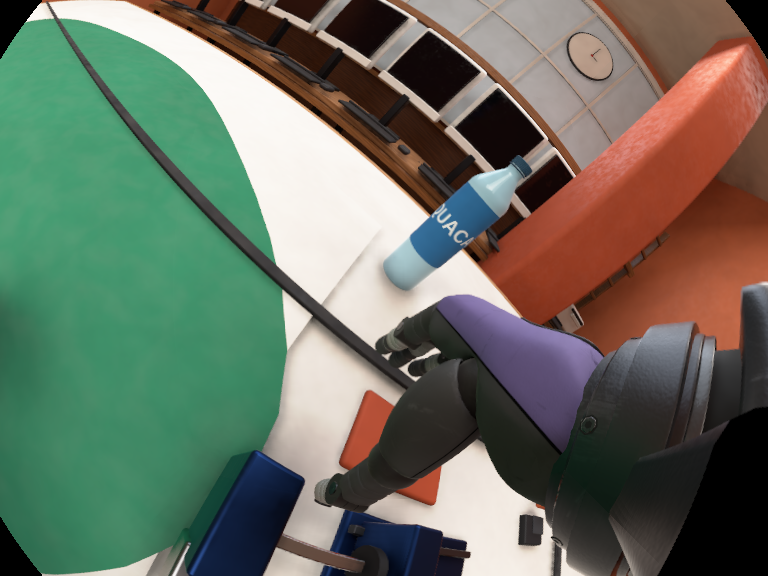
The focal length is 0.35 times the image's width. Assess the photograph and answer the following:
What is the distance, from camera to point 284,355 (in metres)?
0.245

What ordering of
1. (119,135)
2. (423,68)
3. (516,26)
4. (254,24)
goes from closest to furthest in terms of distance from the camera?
(119,135)
(423,68)
(516,26)
(254,24)

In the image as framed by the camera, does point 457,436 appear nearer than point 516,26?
Yes

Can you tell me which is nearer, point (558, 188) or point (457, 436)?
point (457, 436)

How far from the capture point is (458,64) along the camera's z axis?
54.18 inches

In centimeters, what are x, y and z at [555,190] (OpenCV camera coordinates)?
(129.7, -73.7, 165.8)

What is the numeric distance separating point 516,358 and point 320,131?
2.812 feet

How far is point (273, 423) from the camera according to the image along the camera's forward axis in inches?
7.73

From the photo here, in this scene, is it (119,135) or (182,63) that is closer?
(119,135)

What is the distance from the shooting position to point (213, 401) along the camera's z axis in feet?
0.563

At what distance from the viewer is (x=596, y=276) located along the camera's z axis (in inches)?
47.78

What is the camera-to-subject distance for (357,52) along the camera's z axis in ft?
4.814

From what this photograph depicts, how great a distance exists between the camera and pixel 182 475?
0.119 metres

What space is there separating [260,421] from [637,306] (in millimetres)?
3348

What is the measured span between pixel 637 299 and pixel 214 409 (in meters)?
3.453

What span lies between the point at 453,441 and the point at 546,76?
328.0 centimetres

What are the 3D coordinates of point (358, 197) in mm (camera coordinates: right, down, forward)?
(-59, -209, 596)

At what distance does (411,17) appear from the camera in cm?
126.0

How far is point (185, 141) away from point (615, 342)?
329.8 centimetres

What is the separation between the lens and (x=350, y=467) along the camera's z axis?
216 millimetres

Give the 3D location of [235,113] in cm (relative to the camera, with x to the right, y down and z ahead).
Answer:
(-32.6, -38.4, 44.2)

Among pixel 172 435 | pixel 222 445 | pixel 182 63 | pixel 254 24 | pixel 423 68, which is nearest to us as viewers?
pixel 172 435

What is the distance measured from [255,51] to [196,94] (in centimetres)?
167.6
